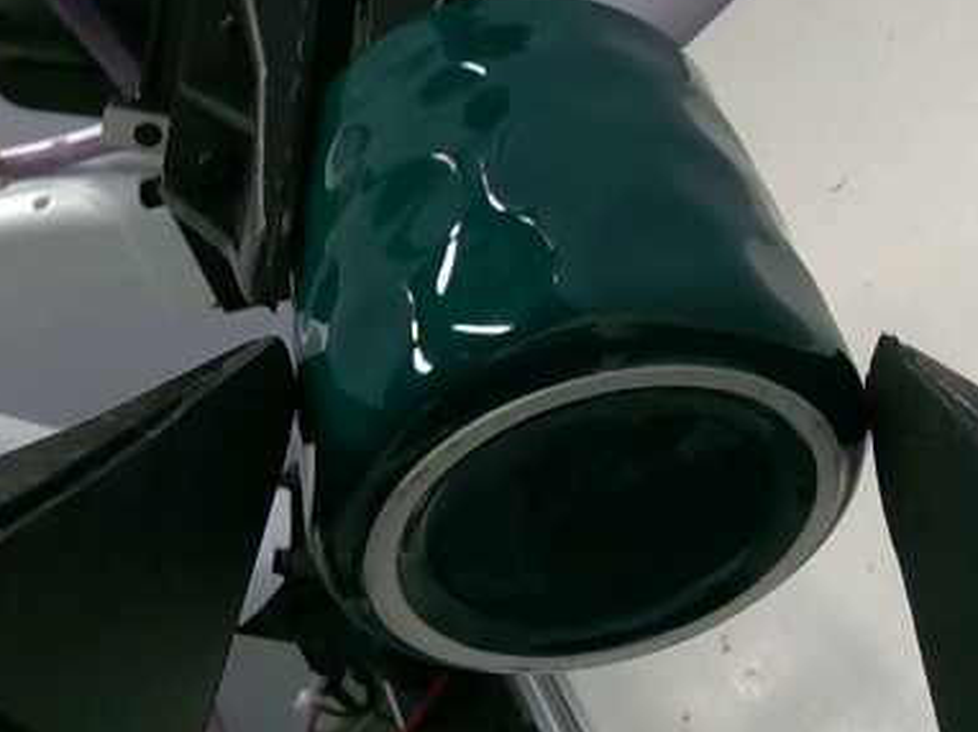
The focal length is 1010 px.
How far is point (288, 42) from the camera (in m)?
0.184
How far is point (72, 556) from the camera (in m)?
0.091
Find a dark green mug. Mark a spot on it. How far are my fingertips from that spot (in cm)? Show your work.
Where the fingertips would meet: at (576, 365), depth ≈ 14.9 cm
Dark green mug: at (582, 397), depth ≈ 12.5 cm
Forward = object depth - fingertip depth = 12.5 - 14.9 = -2.4 cm
Right of the fingertips ≈ 0.2 cm
Down from the fingertips ≈ 0.1 cm
Straight-line distance = √(forward² + right² + down²) = √((-2.4)² + 0.2² + 0.1²) = 2.4 cm
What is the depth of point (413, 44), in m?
0.166
